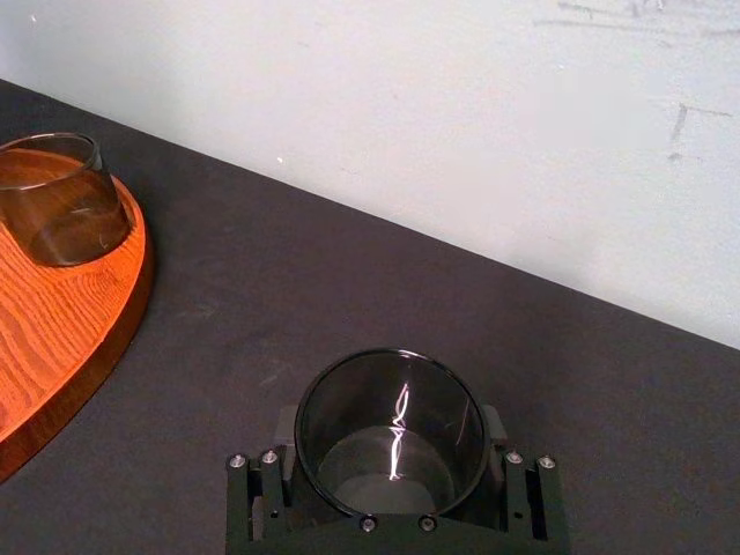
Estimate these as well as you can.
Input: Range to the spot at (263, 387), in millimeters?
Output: around 233 millimeters
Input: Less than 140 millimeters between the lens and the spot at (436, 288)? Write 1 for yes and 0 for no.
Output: 0
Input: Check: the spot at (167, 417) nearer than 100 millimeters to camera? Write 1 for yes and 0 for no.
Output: 0
